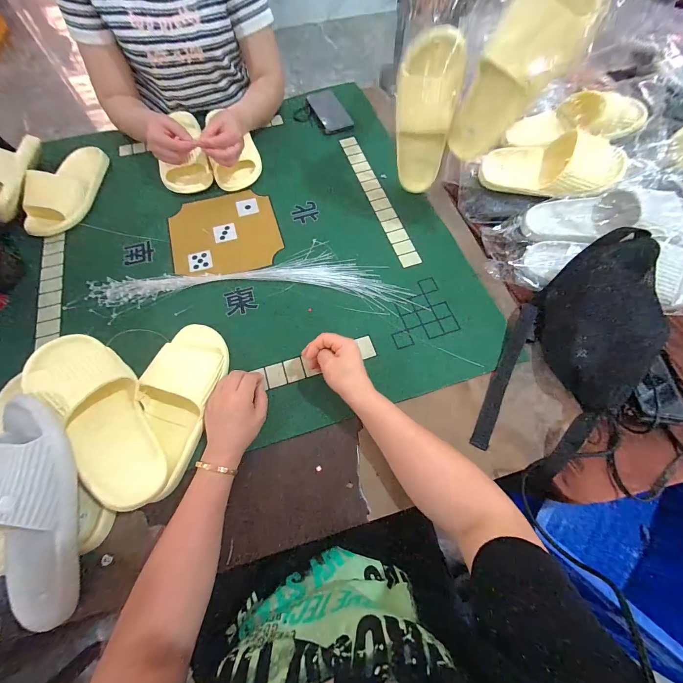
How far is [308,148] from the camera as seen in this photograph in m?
0.76

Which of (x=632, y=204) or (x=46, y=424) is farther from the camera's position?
(x=632, y=204)

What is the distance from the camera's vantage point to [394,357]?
0.51m

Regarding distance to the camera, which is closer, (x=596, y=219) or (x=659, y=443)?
(x=659, y=443)

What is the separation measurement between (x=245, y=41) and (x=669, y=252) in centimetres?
95.4

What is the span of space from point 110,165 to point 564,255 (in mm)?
1013

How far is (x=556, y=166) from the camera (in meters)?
0.56

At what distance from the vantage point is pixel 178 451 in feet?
1.42

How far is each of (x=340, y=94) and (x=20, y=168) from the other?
754mm

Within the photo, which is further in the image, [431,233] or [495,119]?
[431,233]

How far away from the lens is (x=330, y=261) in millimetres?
591

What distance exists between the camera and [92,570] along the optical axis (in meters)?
0.42

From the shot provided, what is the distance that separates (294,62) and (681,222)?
2.54m

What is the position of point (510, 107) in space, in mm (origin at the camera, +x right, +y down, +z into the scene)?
(247, -342, 447)

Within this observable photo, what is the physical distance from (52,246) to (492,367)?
0.90m

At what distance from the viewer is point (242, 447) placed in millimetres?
431

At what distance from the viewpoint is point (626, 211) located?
1.649 ft

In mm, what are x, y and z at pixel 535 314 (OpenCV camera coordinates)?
(326, -45, 513)

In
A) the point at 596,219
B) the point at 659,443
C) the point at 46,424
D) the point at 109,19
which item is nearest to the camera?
the point at 46,424

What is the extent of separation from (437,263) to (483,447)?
332 mm

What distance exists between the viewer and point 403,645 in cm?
26.4

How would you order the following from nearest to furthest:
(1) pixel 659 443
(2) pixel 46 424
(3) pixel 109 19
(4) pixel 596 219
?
(2) pixel 46 424
(1) pixel 659 443
(4) pixel 596 219
(3) pixel 109 19

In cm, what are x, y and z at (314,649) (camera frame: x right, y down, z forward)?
(-2.4, 26.9, 26.7)
